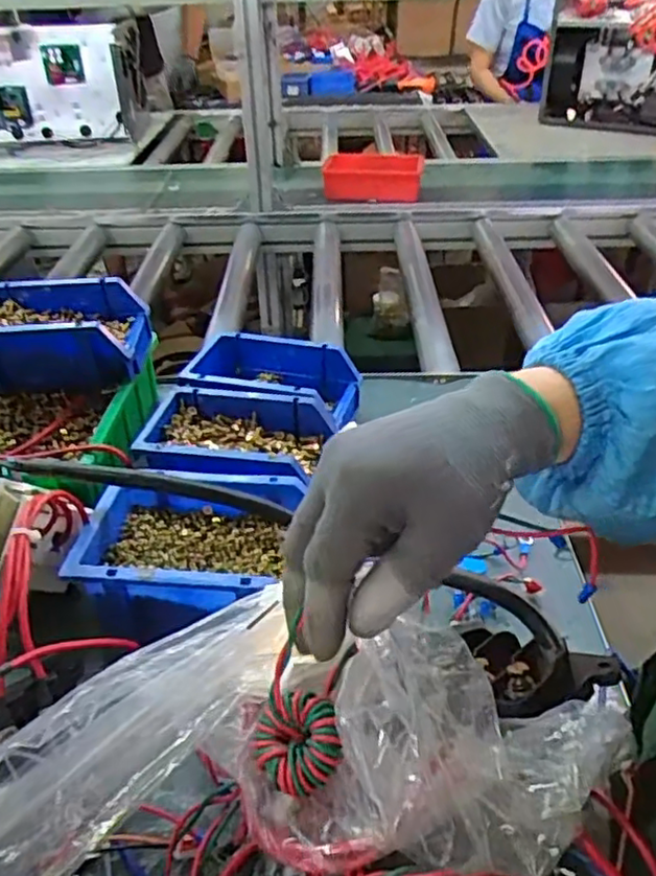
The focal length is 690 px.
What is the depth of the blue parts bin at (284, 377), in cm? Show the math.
Edge pixels: (195, 356), (359, 405)
Actual size ≈ 17.5 cm
Size in pixels = √((359 - 195)² + (405 - 356)²) = 171 px
Distance = focal length · actual size / size in pixels = 690 · 17.5 / 171 = 70.6 cm
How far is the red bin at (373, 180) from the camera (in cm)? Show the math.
Edge pixels: (322, 176), (421, 178)
Actual size ≈ 19.3 cm
Size in pixels = √((421 - 322)² + (178 - 176)²) = 99 px
Distance = focal length · actual size / size in pixels = 690 · 19.3 / 99 = 134.5 cm
